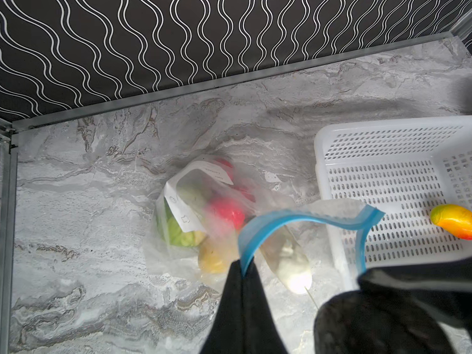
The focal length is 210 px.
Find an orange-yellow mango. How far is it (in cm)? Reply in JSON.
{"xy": [457, 222], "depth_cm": 37.7}
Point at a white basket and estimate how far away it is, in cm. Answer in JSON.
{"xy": [406, 125], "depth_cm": 37.0}
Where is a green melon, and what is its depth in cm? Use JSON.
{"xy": [178, 236], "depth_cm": 31.4}
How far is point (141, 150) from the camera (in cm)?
42.4
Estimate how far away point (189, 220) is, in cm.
30.0
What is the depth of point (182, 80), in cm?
49.4
